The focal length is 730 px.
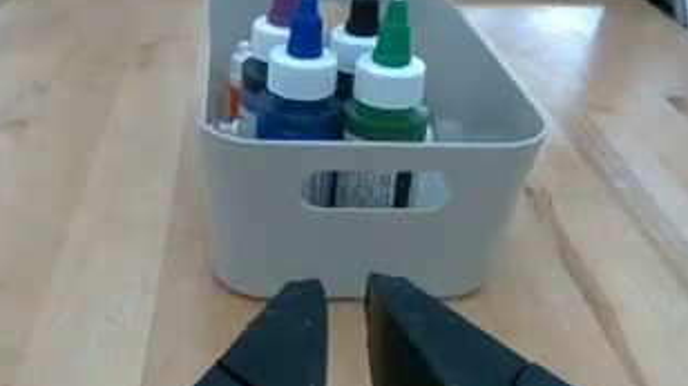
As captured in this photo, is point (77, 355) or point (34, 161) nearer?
point (77, 355)

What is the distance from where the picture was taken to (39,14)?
55.7 centimetres

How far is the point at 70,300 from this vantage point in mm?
295

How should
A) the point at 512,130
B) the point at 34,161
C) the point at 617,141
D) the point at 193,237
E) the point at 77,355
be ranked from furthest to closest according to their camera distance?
1. the point at 617,141
2. the point at 34,161
3. the point at 193,237
4. the point at 512,130
5. the point at 77,355

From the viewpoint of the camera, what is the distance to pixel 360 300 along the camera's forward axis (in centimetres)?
31.2

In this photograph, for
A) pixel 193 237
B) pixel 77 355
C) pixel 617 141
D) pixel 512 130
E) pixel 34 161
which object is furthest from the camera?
pixel 617 141

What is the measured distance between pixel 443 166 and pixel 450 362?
0.647 feet

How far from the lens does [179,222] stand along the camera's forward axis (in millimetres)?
348

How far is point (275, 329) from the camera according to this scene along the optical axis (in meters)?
0.086

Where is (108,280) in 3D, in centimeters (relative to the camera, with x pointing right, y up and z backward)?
(-10.3, -3.8, -30.8)

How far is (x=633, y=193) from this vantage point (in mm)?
412

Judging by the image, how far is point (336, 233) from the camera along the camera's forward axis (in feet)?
0.939

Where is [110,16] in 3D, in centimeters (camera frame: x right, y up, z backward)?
(-19.0, 14.3, -56.6)

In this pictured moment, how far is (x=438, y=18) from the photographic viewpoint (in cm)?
39.9

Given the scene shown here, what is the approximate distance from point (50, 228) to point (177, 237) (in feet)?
0.199

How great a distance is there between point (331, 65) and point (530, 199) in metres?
0.165

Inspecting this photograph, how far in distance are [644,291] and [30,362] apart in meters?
0.265

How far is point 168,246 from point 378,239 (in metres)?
0.103

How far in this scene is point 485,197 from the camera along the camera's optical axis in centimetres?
28.5

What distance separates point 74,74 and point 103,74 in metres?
0.019

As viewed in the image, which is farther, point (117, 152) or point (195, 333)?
point (117, 152)

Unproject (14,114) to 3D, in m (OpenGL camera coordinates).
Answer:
(-0.199, 0.047, -0.418)

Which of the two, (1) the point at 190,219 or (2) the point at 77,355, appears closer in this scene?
(2) the point at 77,355
